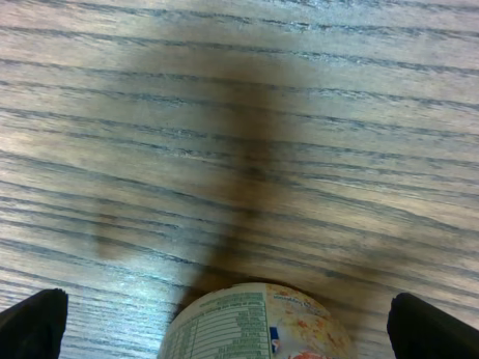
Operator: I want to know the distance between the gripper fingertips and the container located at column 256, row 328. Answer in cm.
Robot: Close to 1 cm.
